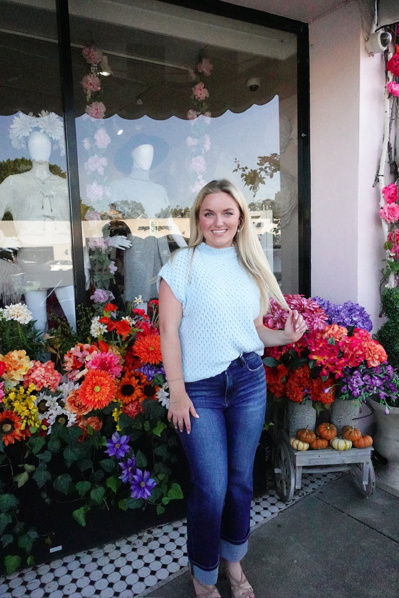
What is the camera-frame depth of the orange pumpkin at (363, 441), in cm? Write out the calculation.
Edges: (353, 442), (372, 442)
True size across the view ~ 10.5 cm
Size in the image = 372 - 353 = 19 px
Focal length ~ 420 px
Depth = focal length * true size / size in the image = 420 * 10.5 / 19 = 232.1 cm
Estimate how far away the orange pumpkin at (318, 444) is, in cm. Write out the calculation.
Edges: (309, 444), (328, 444)
True size across the view ~ 9.7 cm
Size in the image = 328 - 309 = 19 px
Depth = focal length * true size / size in the image = 420 * 9.7 / 19 = 214.4 cm
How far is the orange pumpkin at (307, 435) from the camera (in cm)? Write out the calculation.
Edges: (296, 432), (315, 438)
True size across the view ~ 10.4 cm
Size in the image = sqrt((315 - 296)**2 + (438 - 432)**2) = 20 px
Depth = focal length * true size / size in the image = 420 * 10.4 / 20 = 218.4 cm
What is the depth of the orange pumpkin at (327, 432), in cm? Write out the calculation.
Edges: (317, 431), (337, 431)
True size across the view ~ 10.4 cm
Size in the image = 337 - 317 = 20 px
Depth = focal length * true size / size in the image = 420 * 10.4 / 20 = 218.4 cm
